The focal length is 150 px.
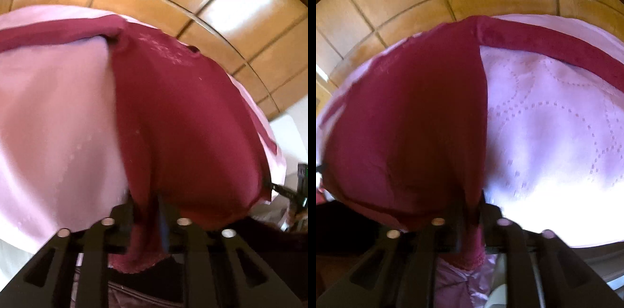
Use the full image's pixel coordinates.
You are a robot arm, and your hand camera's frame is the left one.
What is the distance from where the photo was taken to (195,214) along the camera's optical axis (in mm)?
141

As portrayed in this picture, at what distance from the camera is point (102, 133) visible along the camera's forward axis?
0.12m

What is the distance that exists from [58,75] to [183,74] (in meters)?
0.20

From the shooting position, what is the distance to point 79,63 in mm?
139

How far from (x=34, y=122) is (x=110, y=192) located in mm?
88

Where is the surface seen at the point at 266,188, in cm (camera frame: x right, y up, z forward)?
(21.4, -6.3, 21.2)

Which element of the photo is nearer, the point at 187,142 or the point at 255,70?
the point at 187,142

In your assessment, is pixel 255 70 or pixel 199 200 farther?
pixel 255 70

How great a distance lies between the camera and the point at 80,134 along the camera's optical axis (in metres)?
0.11

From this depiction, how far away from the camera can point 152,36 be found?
26.9cm

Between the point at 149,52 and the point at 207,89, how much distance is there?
0.415 feet

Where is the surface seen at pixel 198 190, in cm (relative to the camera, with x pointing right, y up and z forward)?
(4.7, -3.7, 14.4)

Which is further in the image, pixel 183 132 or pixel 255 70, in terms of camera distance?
pixel 255 70

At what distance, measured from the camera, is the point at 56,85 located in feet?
0.37

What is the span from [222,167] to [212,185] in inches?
1.33

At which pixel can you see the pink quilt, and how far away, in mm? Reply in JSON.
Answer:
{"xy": [35, 122], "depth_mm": 91}

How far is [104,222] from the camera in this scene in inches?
2.83

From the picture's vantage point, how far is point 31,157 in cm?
8.0
